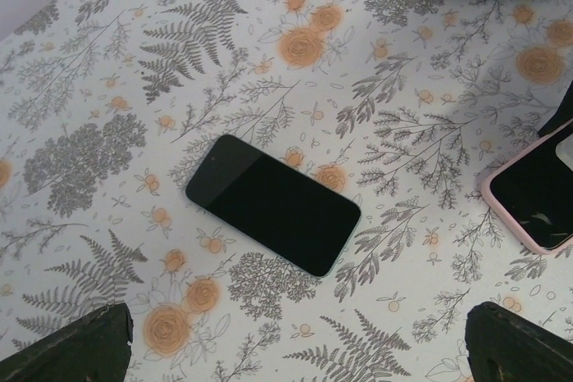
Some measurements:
Which side should I shove the pink phone case located at x=488, y=197 from, right or left, so it slides out of the frame across the closer side edge? left
For the longest reach from an image edge to the pink phone case located at x=488, y=197, should the arm enter from the right or left edge? left
